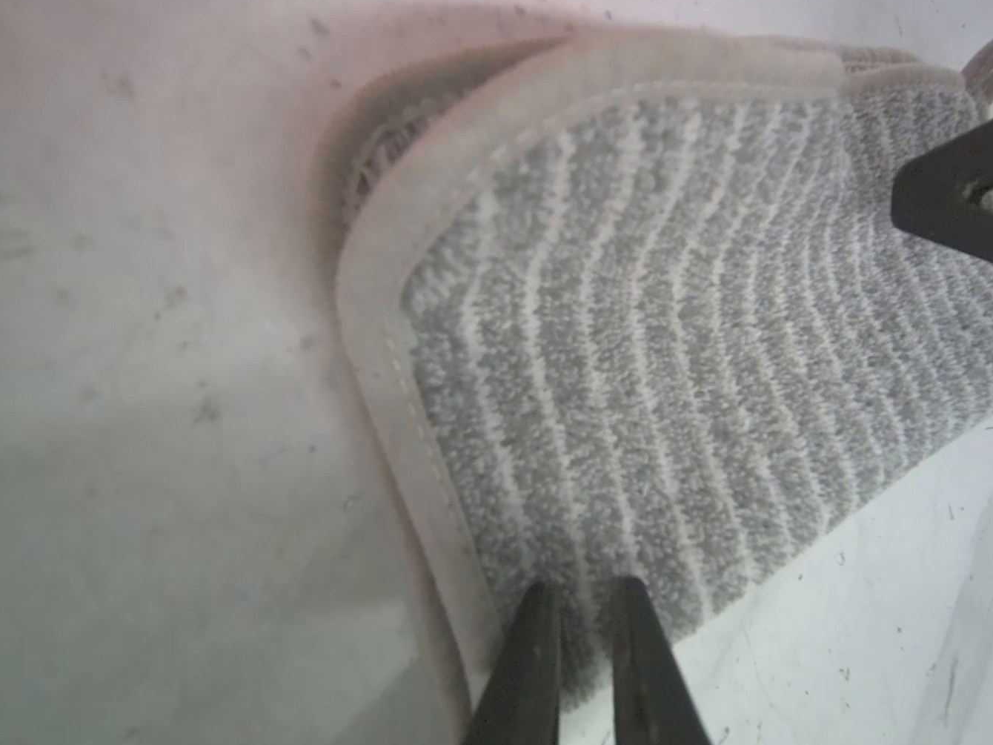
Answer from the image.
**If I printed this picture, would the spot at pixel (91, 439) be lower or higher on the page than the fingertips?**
higher

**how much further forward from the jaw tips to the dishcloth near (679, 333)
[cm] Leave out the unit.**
2.8

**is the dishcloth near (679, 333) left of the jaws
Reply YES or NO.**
NO

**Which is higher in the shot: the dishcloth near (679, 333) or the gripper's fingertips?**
the dishcloth near (679, 333)

